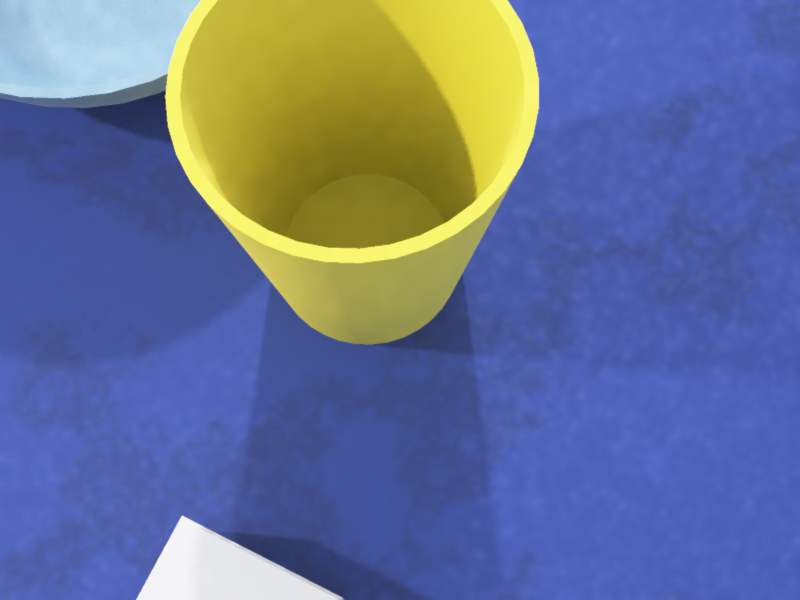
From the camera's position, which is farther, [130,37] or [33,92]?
[130,37]

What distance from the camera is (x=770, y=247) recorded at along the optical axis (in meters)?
0.336

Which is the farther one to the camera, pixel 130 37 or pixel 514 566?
pixel 130 37

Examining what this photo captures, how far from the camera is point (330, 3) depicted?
0.876 feet

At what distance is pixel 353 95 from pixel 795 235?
0.140m

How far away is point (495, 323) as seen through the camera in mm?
329

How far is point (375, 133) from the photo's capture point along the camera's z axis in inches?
12.56

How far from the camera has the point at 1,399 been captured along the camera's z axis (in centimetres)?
32.3

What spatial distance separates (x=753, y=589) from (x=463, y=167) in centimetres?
13.8

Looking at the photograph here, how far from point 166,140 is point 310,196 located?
0.050 metres

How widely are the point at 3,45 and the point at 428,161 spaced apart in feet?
0.453

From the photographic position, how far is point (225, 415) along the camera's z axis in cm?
32.1

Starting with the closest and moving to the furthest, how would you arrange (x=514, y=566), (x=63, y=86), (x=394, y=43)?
(x=394, y=43) < (x=514, y=566) < (x=63, y=86)

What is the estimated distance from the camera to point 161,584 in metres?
0.276

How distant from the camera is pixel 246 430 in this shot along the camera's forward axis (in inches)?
12.60

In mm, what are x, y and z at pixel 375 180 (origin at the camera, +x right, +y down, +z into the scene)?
(-7, -36, 339)

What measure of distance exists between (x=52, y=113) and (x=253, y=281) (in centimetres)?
8.5

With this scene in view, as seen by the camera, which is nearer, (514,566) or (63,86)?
(514,566)

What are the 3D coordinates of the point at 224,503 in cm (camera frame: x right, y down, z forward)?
(-4.9, 5.6, 31.4)

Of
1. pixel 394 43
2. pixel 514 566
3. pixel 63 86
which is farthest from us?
pixel 63 86

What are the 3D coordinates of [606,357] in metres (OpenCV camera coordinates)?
(0.060, 0.017, 0.326)

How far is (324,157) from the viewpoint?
0.325 metres

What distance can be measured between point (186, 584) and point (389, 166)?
0.133m
